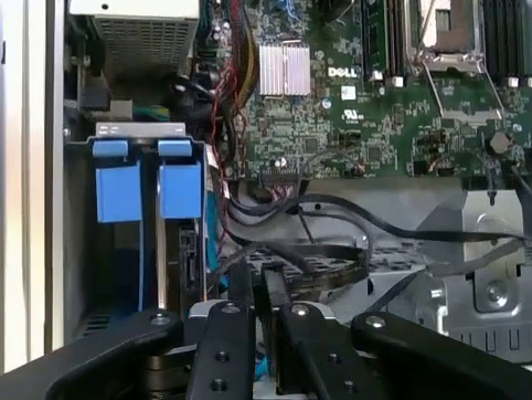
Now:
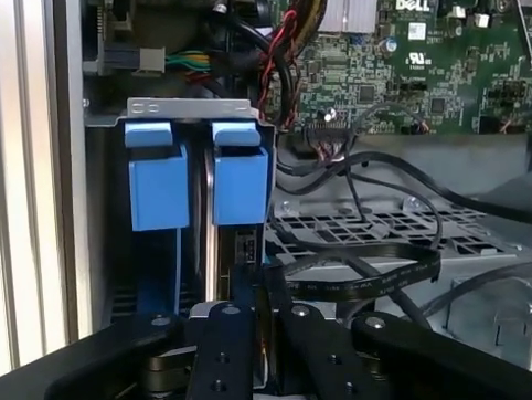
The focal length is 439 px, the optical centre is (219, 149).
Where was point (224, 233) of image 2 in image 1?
[170, 226]
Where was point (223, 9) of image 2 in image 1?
[185, 77]
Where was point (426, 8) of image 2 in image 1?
[354, 74]
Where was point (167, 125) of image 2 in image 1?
[125, 142]
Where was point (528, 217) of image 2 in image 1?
[449, 236]
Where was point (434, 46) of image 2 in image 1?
[364, 104]
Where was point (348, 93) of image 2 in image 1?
[295, 144]
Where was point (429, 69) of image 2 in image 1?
[363, 122]
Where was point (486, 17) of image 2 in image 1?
[400, 78]
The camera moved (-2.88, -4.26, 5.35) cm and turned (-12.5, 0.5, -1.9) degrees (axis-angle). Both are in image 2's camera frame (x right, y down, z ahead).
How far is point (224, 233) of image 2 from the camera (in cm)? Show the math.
Same point in image 1: (170, 226)
Lens distortion: small
Without the rotation = (170, 226) rotated by (12.5, -0.5, 1.9) degrees = (166, 128)
Parallax in y = 128 − 233 = -105 px
Pixels from centre = 128 − 149 = -21 px
Depth = (focal length × move down − pixels from centre × move ahead) ÷ parallax = (439 × (-4.26) − (-21) × 5.35) ÷ (-105) = (-1870.14 − (-112.35)) ÷ (-105) = -1757.79 ÷ (-105) = 16.7 cm
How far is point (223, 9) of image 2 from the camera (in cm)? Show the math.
Same point in image 1: (185, 77)
Lens distortion: small
Without the rotation = (185, 77) rotated by (12.5, -0.5, 1.9) degrees = (183, -28)
Parallax in x = 183 − 223 = -40 px
Pixels from centre = 183 − 219 = -36 px
Depth = (focal length × move right − pixels from centre × move ahead) ÷ parallax = (439 × (-2.88) − (-36) × 5.35) ÷ (-40) = (-1264.32 − (-192.6)) ÷ (-40) = -1071.72 ÷ (-40) = 26.8 cm
